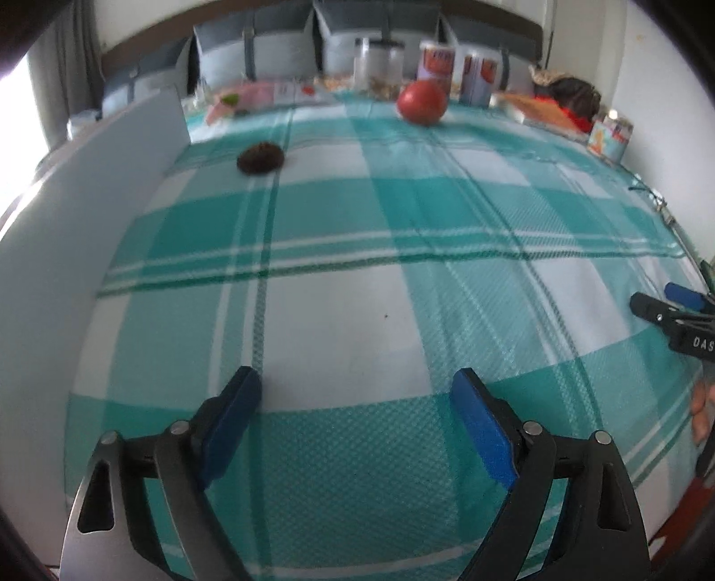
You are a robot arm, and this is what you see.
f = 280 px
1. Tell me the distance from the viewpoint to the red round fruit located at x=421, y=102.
26.6 cm.
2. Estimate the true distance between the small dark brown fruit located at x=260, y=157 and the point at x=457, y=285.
19.3 cm.
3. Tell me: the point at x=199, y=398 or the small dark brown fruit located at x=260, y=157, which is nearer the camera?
The point at x=199, y=398.
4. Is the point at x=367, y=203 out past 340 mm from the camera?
No.
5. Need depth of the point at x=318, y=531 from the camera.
7.7 cm.
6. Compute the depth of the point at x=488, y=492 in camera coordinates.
8.3 cm.
